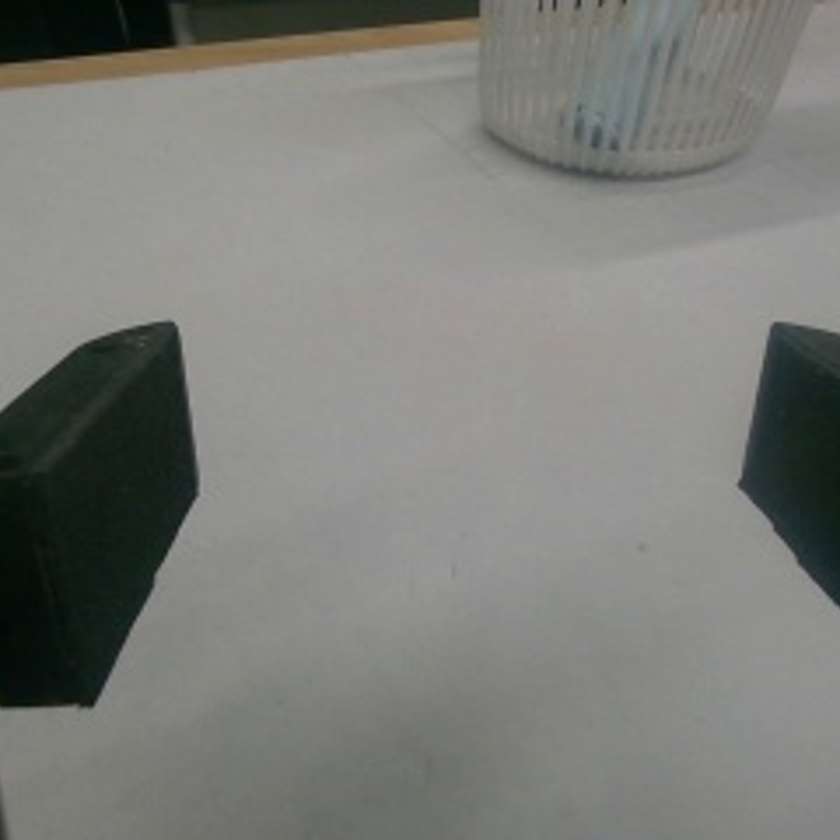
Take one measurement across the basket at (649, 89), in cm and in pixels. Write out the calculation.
True size ≈ 11.8 cm
Edge pixels: (481, 89), (778, 89)
Size in pixels = 778 - 481 = 297 px
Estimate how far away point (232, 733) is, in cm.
13.1
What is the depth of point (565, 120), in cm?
28.9
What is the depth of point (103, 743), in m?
0.128
